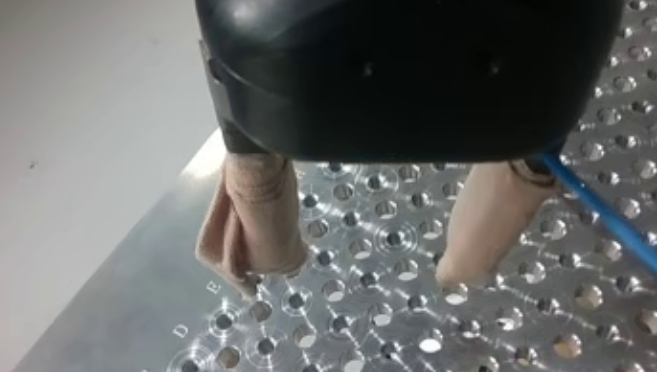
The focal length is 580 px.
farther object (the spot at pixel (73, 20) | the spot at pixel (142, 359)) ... spot at pixel (73, 20)
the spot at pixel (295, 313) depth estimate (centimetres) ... 21.2
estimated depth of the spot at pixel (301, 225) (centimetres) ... 23.4
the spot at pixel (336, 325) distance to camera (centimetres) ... 20.7
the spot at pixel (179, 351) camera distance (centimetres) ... 21.1
